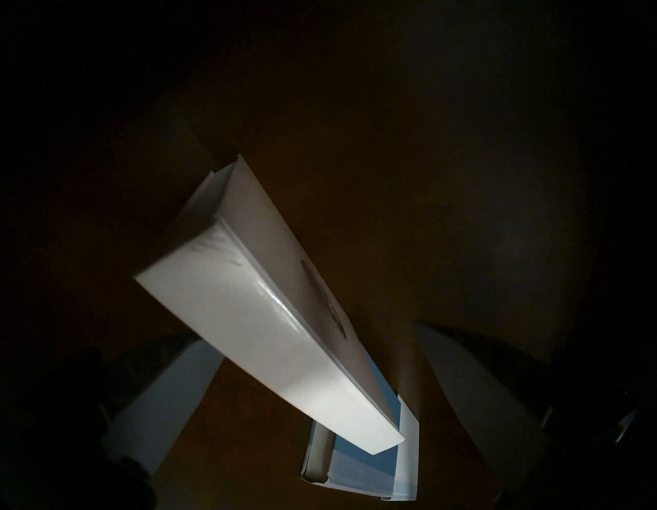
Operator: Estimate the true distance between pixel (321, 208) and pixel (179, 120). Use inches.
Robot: 5.4in
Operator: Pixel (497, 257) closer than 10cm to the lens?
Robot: no
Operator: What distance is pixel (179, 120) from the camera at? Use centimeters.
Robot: 17.9cm
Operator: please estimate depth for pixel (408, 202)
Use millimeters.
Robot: 202mm
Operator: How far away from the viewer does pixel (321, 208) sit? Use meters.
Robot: 0.222m
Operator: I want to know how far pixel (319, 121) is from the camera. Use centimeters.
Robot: 17.2cm
